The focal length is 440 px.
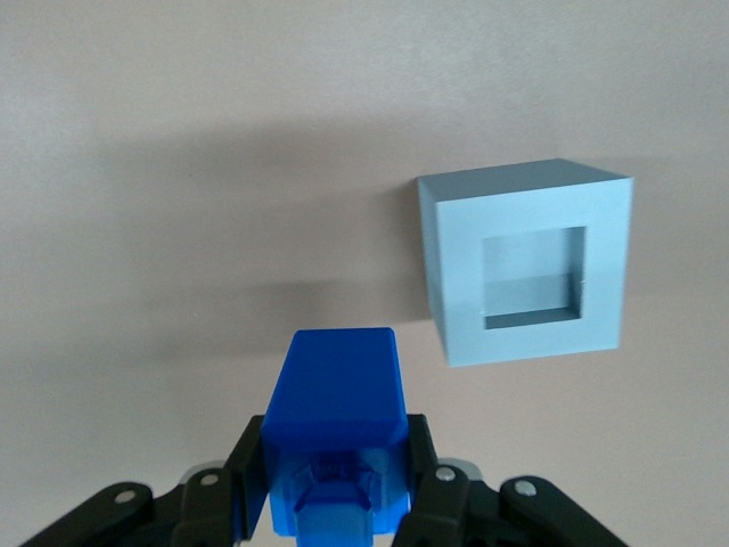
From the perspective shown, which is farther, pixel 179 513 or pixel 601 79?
pixel 601 79

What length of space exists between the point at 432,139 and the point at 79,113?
21.3cm

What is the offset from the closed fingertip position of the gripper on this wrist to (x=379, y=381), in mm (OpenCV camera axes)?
(13, -15, 1)

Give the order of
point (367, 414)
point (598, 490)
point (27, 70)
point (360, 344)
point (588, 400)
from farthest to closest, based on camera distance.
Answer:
1. point (598, 490)
2. point (588, 400)
3. point (27, 70)
4. point (360, 344)
5. point (367, 414)

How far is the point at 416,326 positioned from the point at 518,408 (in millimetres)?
110

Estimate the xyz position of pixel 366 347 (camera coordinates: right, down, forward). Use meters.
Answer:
(-0.001, 0.030, 0.182)

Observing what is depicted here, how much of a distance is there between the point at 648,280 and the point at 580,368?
0.261 ft

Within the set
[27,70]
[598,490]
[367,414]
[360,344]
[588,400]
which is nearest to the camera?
[367,414]

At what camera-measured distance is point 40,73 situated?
0.253 m

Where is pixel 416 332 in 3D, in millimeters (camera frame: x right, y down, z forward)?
(34, 42, 316)

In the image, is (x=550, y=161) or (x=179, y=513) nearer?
(x=179, y=513)

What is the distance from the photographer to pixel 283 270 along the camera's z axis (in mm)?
298

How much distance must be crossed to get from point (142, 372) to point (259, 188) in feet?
0.556

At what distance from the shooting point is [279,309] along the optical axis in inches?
12.15

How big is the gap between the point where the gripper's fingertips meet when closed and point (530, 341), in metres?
0.120

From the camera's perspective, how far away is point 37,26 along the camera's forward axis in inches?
9.62

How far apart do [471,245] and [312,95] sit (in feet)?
0.435

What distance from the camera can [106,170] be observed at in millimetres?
274

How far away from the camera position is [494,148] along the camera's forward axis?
270 millimetres

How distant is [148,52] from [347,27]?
11.5 cm

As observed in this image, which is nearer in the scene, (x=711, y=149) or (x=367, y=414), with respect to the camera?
(x=367, y=414)

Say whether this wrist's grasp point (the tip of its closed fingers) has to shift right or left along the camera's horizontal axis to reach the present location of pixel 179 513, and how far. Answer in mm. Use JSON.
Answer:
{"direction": "left", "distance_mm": 33}

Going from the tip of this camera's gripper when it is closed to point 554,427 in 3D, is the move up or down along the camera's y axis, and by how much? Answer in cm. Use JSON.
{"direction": "down", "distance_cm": 6.9}

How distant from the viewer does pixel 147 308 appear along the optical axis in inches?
12.13

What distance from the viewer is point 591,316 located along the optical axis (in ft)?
0.733

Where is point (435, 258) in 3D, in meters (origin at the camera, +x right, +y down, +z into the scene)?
(0.035, -0.009, 0.232)

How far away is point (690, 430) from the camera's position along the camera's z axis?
1.148 ft
